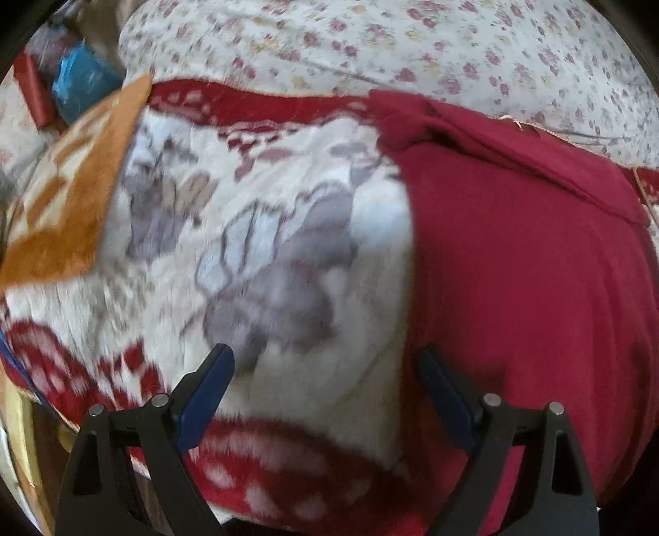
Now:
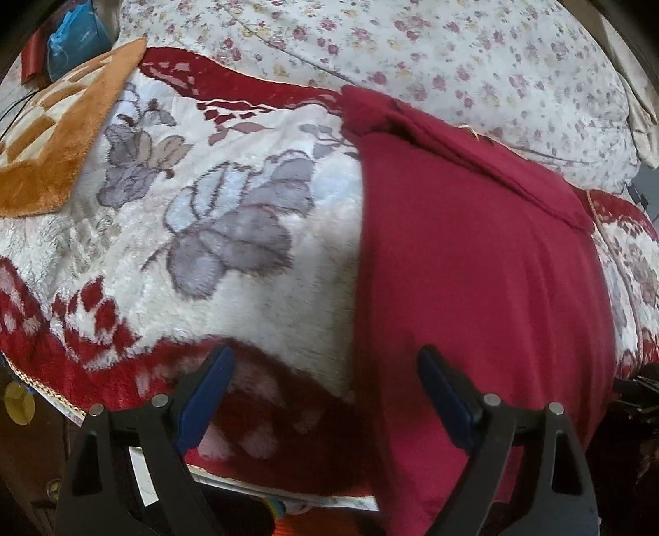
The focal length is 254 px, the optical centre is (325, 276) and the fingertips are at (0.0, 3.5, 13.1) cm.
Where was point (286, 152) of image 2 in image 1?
[318, 187]
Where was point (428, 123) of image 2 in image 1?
[470, 124]
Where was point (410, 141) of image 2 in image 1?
[455, 149]
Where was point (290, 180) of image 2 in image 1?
[327, 224]
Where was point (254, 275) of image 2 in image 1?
[297, 348]
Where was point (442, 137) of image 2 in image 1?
[487, 139]
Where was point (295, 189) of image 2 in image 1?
[334, 235]
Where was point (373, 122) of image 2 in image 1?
[410, 135]
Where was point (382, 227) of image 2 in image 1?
[433, 264]
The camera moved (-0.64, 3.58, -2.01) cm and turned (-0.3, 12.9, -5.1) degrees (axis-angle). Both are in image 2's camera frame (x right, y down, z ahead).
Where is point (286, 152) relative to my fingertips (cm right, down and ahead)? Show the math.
In image 1: (318, 187)
Lens distortion: too large to triangulate
Depth by eye ≈ 19.9 cm
Right of the camera ≈ -3.4 cm
Down from the camera ≈ -10.7 cm
Offset = (right, down, depth) - fingertips = (-3.4, -10.7, 19.9) - (0.0, 3.5, 13.1) = (-3.4, -14.2, 6.8) cm
Would the fingertips close on that exact spot? no
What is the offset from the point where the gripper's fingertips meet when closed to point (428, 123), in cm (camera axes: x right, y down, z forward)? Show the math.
In image 1: (470, 124)
Lens distortion: too large to triangulate
Depth by eye ≈ 22.4 cm
Right of the camera ≈ 11.3 cm
Down from the camera ≈ -16.7 cm
Offset = (right, down, depth) - fingertips = (11.3, -16.7, 22.4) - (0.0, 3.5, 13.1) = (11.3, -20.2, 9.3) cm
Would the fingertips close on that exact spot? no
